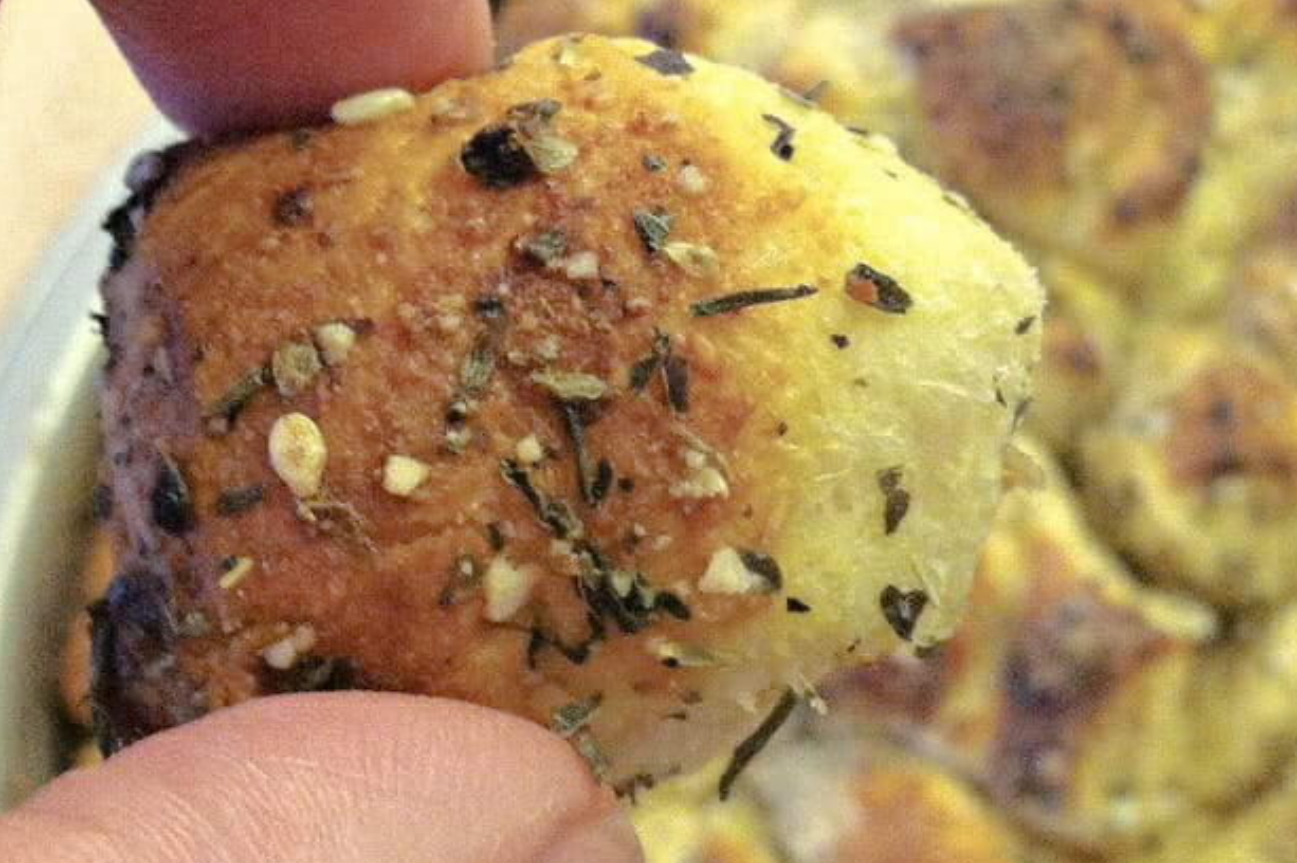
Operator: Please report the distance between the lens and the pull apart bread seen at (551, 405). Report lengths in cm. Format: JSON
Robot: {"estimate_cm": 12}
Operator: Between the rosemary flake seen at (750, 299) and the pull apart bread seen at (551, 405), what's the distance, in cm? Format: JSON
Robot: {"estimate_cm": 1}
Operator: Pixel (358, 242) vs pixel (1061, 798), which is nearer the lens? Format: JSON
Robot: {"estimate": "pixel (358, 242)"}
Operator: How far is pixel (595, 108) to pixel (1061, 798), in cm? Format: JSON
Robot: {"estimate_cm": 6}
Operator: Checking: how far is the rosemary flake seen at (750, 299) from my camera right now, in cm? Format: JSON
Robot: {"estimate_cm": 12}
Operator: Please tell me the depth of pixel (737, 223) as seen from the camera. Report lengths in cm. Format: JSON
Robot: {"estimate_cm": 12}
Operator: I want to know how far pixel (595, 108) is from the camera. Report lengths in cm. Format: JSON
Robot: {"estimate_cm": 12}
